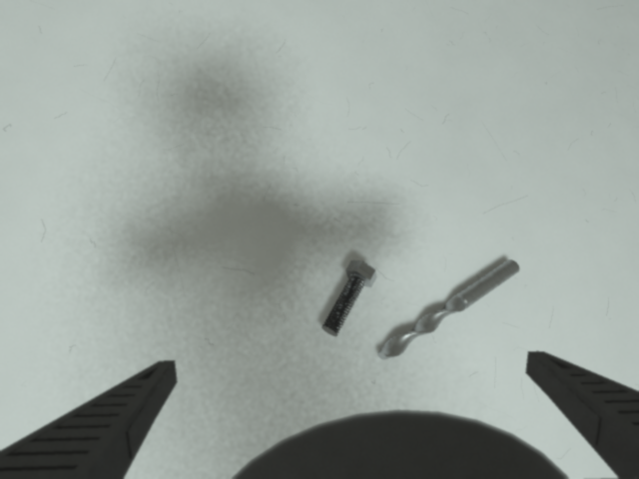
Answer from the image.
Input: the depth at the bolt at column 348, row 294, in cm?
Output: About 21.1 cm
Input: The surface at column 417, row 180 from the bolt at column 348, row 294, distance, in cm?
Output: About 10.1 cm
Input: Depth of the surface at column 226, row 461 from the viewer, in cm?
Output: About 18.2 cm
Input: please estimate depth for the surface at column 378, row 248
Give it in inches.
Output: About 9.4 in
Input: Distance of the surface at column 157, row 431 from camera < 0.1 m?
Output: Nope
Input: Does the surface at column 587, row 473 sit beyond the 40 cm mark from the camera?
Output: Nope
